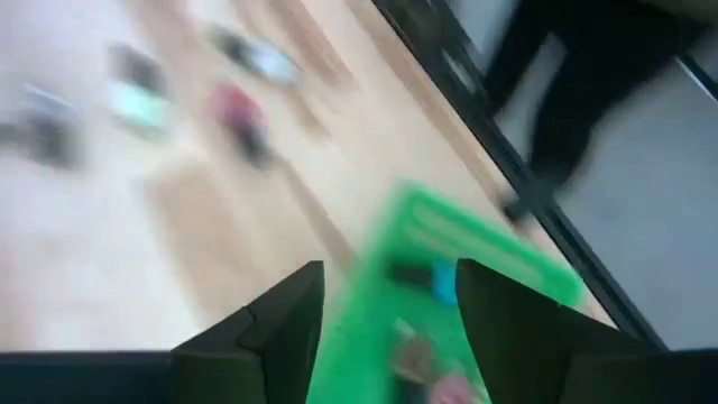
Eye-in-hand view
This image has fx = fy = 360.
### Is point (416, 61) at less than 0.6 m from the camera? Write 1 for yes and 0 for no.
1

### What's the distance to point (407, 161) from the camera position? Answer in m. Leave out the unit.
0.276

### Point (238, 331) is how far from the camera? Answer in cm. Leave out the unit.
6.3

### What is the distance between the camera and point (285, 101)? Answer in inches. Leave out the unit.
11.1

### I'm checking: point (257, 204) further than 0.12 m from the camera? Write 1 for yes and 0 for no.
1

